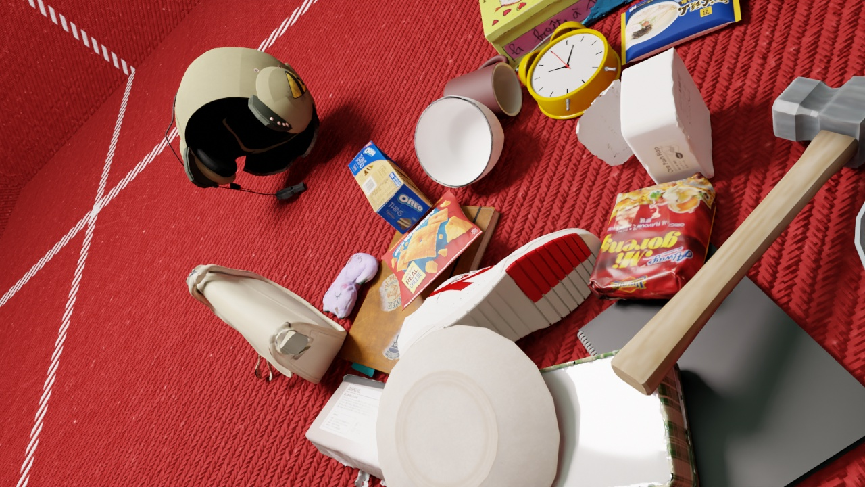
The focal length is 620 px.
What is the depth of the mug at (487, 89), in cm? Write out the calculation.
Endpoints: (443, 92), (522, 92)
Real size ≈ 10.9 cm
Apparent size = 522 - 443 = 79 px
Distance from the camera = focal length × real size / apparent size = 620 × 10.9 / 79 = 85.5 cm
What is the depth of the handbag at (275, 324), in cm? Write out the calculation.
Endpoints: (194, 268), (330, 365)
Real size ≈ 22.2 cm
Apparent size = √((330 - 194)² + (365 - 268)²) = 167 px
Distance from the camera = focal length × real size / apparent size = 620 × 22.2 / 167 = 82.4 cm
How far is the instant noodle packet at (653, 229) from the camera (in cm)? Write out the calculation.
Endpoints: (592, 291), (709, 181)
Real size ≈ 15.1 cm
Apparent size = √((709 - 592)² + (291 - 181)²) = 161 px
Distance from the camera = focal length × real size / apparent size = 620 × 15.1 / 161 = 58.1 cm
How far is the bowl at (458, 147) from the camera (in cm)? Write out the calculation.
Endpoints: (458, 95), (458, 187)
Real size ≈ 11.9 cm
Apparent size = 187 - 95 = 92 px
Distance from the camera = focal length × real size / apparent size = 620 × 11.9 / 92 = 80.2 cm
